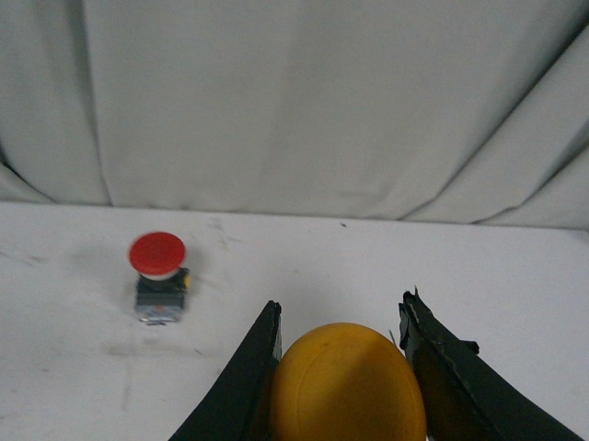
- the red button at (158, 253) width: 3.7 centimeters.
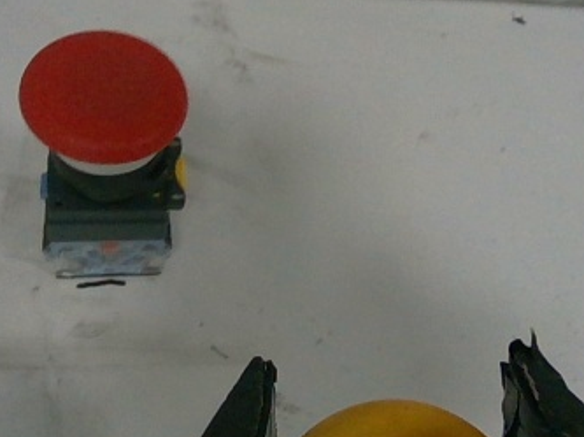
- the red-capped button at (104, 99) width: 3.7 centimeters.
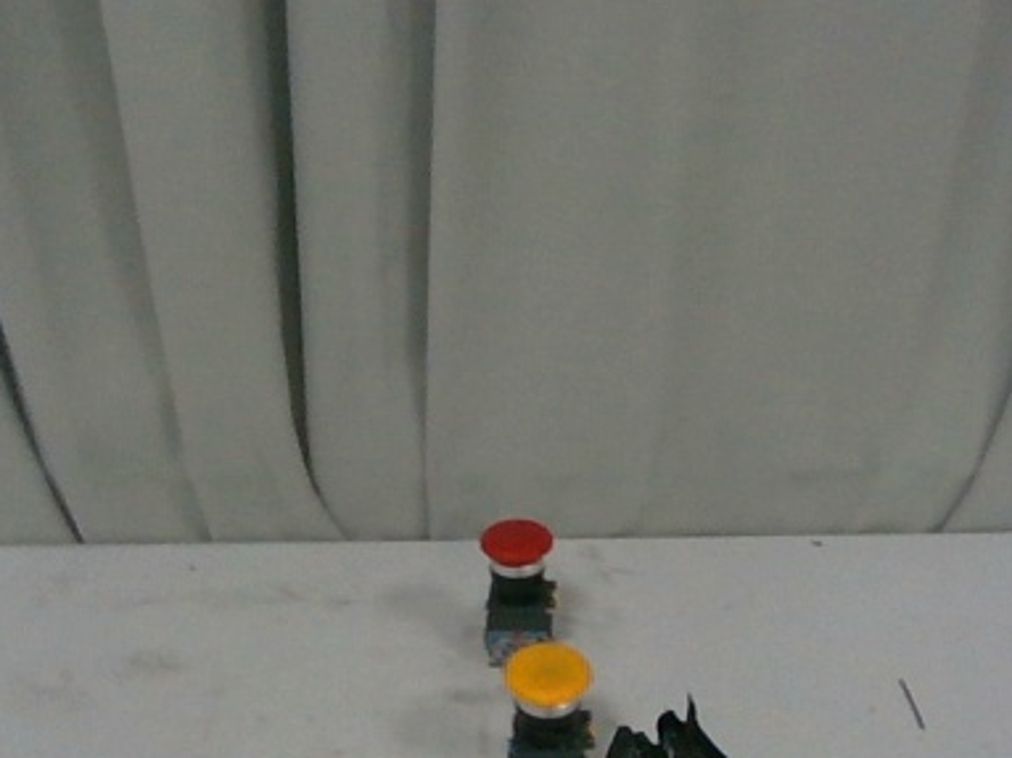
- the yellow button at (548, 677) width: 3.6 centimeters.
